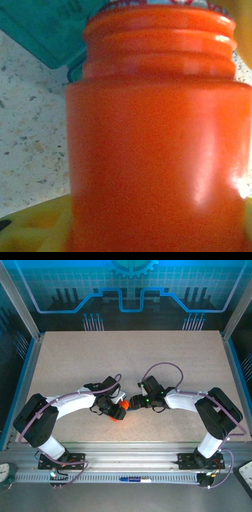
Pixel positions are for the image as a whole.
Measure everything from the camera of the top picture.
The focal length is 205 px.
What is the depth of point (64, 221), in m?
0.063
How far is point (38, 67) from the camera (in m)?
0.090
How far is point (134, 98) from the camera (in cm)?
4.4
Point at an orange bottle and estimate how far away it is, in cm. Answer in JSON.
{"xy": [158, 153], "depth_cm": 4.6}
